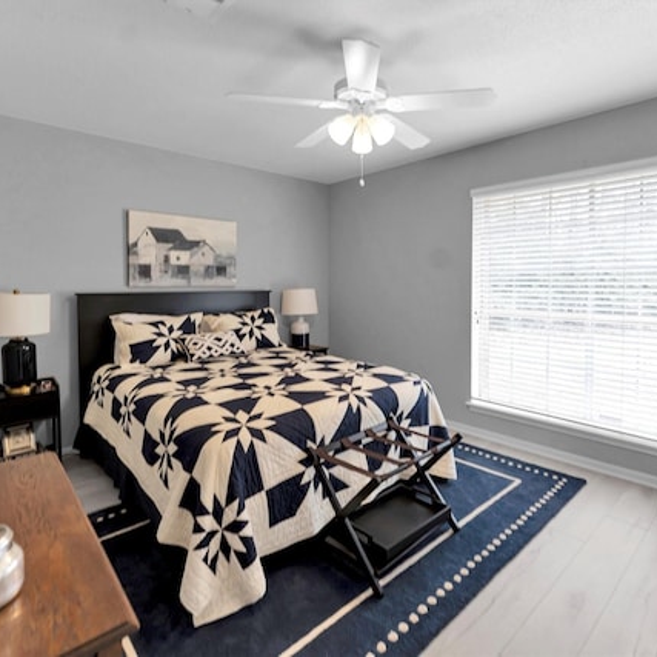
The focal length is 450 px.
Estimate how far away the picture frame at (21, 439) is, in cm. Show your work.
Endpoints: (1, 445), (36, 438)
Physical size ≈ 23.8 cm
Size in pixels = √((36 − 1)² + (445 − 438)²) = 36 px
Distance = focal length × physical size / size in pixels = 450 × 23.8 / 36 = 297.5 cm
